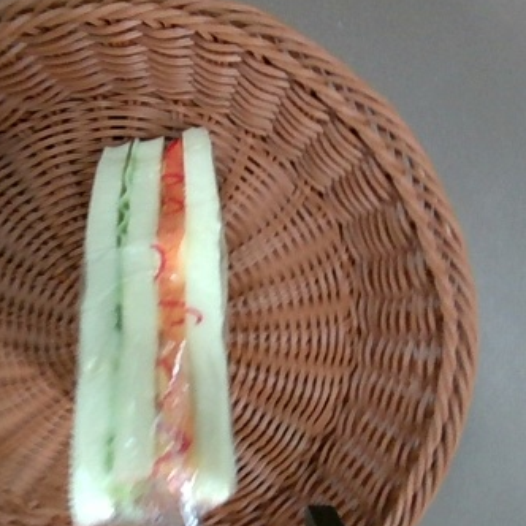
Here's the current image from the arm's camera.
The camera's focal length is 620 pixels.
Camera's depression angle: 80°
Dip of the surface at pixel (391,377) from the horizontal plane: 62°
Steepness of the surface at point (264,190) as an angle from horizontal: 8°
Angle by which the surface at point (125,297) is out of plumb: 50°
